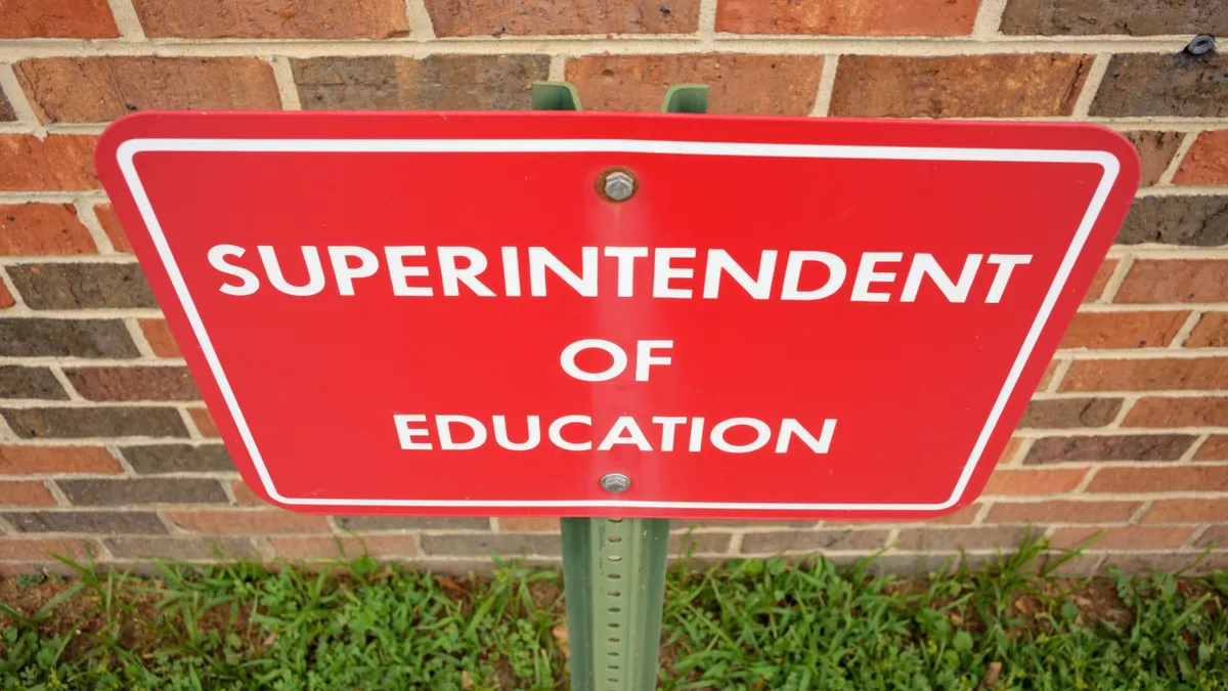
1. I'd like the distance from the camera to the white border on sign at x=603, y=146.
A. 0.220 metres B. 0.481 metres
B. 0.481 metres
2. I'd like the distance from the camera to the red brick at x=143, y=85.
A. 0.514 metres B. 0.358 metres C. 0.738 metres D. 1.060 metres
C. 0.738 metres
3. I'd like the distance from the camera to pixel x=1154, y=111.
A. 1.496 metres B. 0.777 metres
B. 0.777 metres
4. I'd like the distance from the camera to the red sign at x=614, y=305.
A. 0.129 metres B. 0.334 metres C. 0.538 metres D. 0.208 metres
C. 0.538 metres
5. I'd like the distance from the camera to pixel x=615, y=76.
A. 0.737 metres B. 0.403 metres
A. 0.737 metres
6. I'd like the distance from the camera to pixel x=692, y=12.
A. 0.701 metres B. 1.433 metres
A. 0.701 metres
